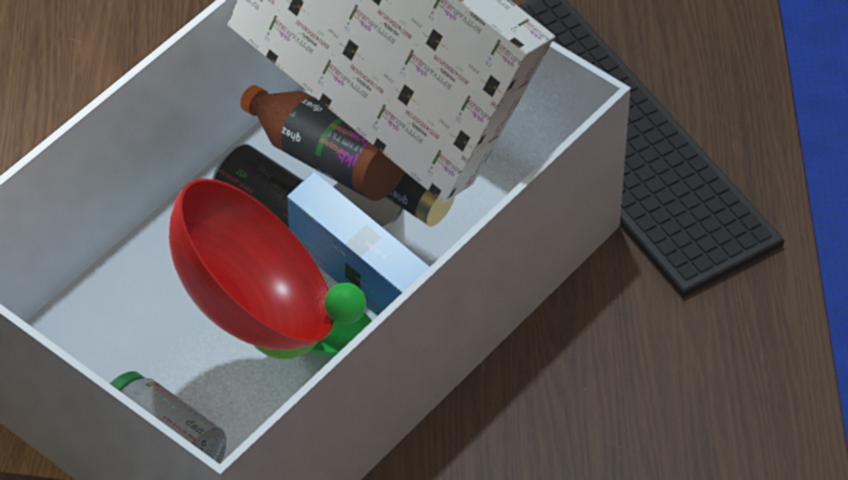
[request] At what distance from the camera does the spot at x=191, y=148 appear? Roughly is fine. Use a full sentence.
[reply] The spot at x=191, y=148 appears at a camera distance of 9 feet.
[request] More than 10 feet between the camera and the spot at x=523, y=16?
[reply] No.
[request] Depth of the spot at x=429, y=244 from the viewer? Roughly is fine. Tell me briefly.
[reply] The depth at the spot at x=429, y=244 is 9 feet.
